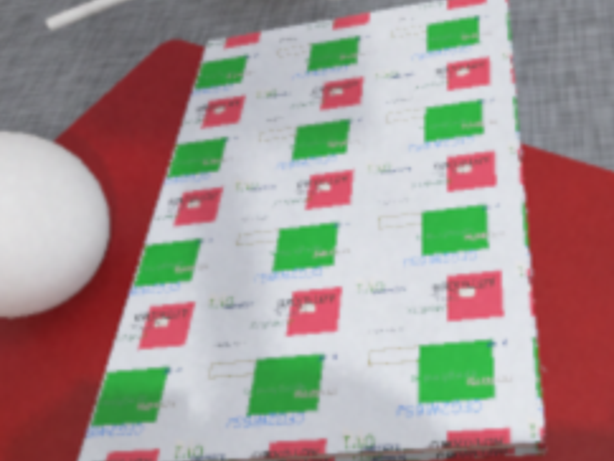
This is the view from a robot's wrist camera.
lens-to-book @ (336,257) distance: 26.1 centimeters
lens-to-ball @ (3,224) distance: 25.7 centimeters
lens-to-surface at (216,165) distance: 31.1 centimeters
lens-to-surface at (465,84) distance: 29.3 centimeters
